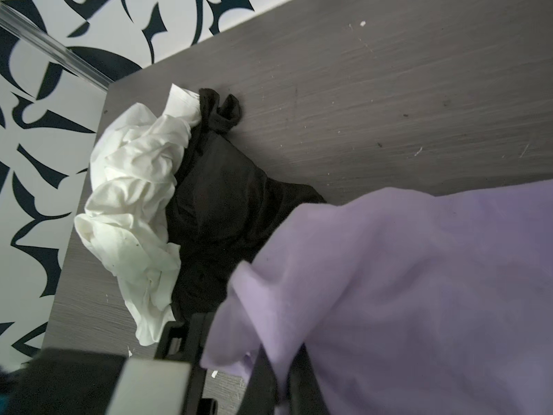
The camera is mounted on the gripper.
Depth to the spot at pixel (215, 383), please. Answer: 31.7 cm
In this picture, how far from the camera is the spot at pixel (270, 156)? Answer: 36.6 cm
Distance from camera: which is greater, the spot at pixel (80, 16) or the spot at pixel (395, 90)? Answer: the spot at pixel (80, 16)
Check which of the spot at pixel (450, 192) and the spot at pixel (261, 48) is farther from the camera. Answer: the spot at pixel (261, 48)
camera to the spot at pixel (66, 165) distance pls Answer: 66.0 cm
